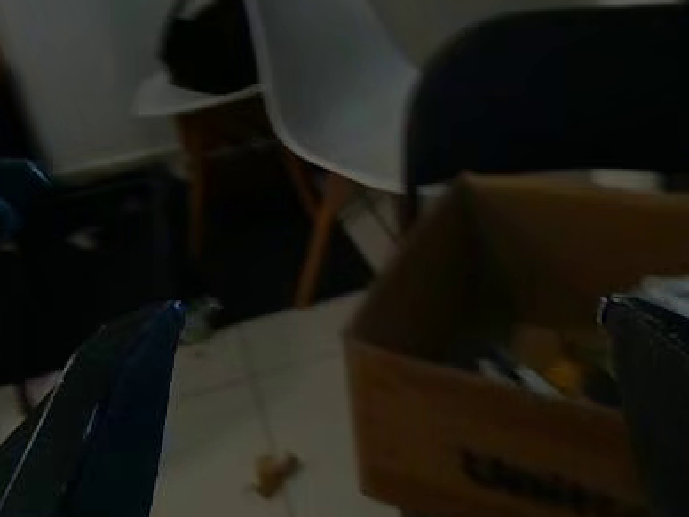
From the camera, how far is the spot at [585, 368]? 595 mm.
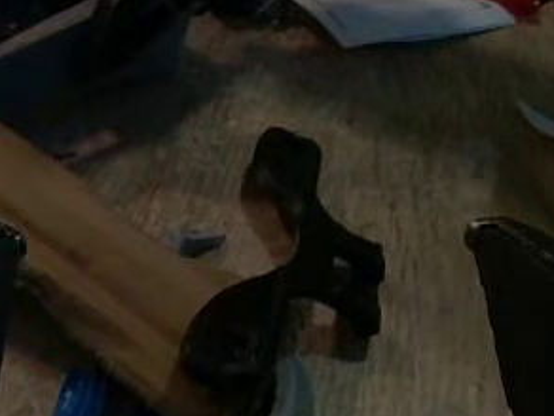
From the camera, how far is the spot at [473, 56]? 306 mm.
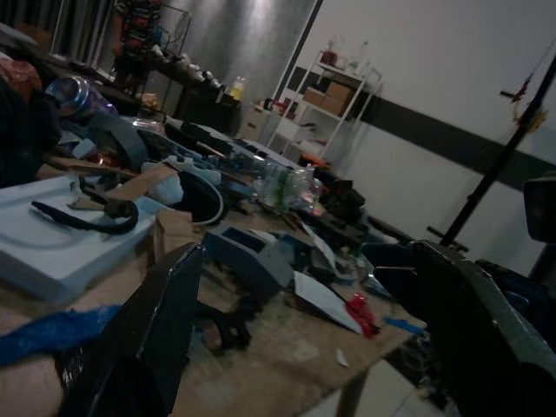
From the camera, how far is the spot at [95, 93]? 504 mm.
